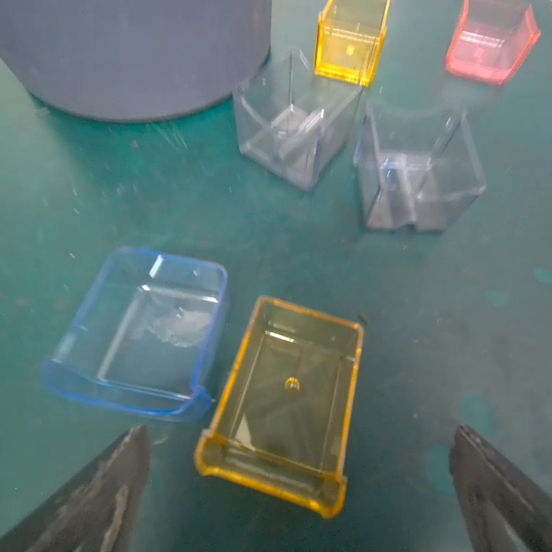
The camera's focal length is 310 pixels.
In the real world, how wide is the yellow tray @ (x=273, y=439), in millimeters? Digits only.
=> 53
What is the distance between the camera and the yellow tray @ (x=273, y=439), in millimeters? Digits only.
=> 129
